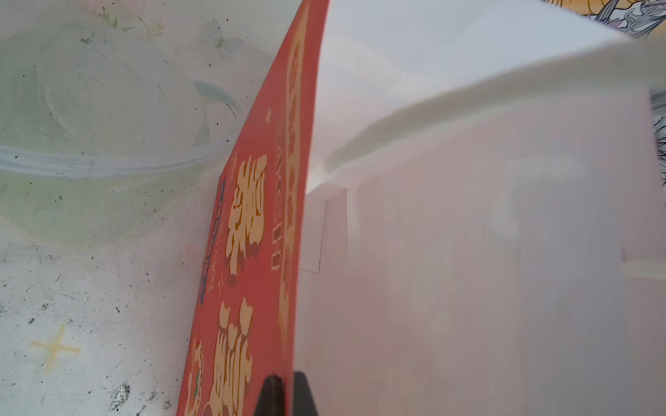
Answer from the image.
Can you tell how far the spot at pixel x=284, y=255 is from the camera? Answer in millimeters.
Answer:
95
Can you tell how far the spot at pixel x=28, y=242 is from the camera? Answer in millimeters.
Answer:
249
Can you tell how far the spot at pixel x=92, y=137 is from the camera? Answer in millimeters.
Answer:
287
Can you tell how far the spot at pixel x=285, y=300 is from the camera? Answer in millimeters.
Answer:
91
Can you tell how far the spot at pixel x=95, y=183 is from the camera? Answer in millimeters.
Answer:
282
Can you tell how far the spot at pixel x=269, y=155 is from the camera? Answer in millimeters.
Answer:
121
